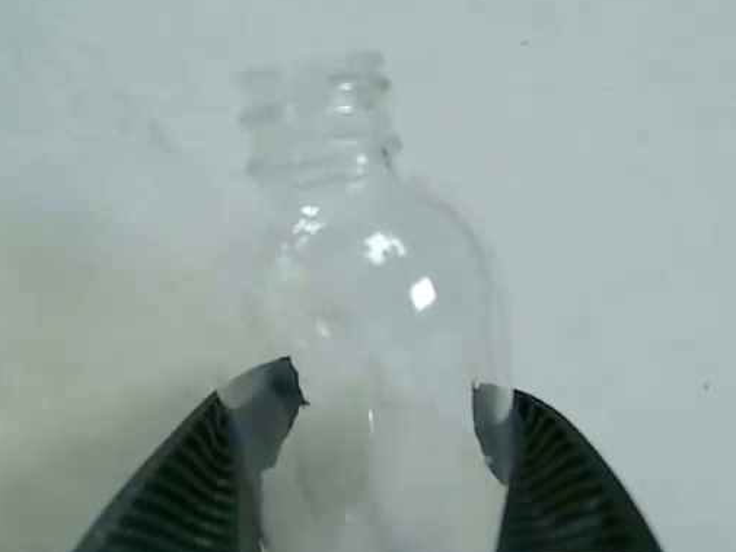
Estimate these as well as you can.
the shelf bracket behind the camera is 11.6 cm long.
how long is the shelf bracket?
11.6 cm
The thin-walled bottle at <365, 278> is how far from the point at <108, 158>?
5.9cm
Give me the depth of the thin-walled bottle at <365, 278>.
14.7cm
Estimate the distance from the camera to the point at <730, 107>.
19.9cm
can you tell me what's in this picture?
a clear, empty-looking bottle with no cap sits between two dark gripper fingers against a pale, plain surface.
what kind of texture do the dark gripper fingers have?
ridged, with parallel grooves
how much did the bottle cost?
can't tell its price from a photo.
